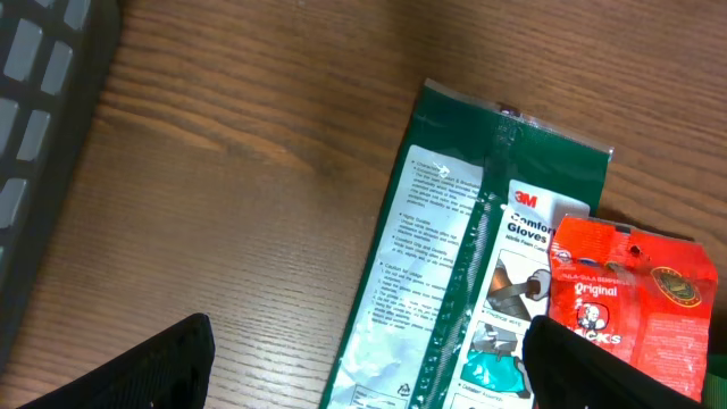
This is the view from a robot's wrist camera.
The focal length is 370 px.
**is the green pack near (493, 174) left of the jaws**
No.

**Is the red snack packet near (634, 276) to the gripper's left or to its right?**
Right.

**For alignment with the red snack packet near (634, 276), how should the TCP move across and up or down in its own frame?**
0.169 meters to the right, then 0.068 meters down.

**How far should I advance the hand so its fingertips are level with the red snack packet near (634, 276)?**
About 0.114 meters.

